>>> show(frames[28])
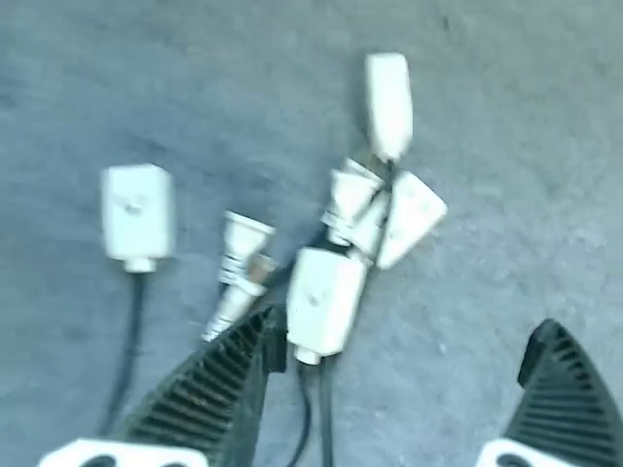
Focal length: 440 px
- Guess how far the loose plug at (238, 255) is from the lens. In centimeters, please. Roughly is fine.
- about 24 centimeters
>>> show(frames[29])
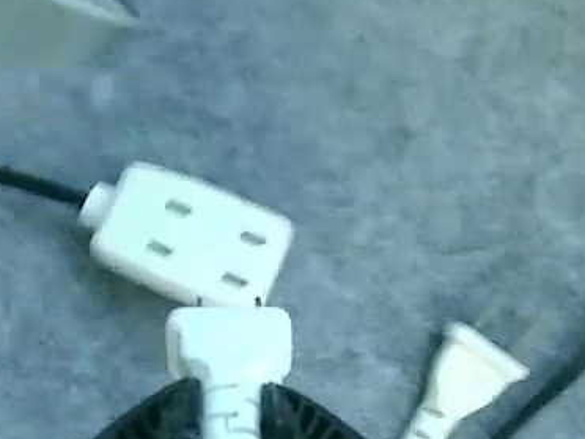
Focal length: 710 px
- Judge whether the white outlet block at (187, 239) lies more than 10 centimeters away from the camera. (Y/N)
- Y
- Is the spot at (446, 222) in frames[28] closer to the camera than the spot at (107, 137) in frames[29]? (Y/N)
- N
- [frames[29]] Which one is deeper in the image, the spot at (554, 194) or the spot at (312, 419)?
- the spot at (554, 194)
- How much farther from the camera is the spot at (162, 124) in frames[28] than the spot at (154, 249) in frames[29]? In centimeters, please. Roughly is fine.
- 7 centimeters
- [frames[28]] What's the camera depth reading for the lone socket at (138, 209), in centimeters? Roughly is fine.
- about 23 centimeters
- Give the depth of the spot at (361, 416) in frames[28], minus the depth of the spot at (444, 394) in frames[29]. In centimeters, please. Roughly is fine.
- 4 centimeters
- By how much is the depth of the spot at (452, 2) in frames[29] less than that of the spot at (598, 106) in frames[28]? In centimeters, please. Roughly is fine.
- 4 centimeters
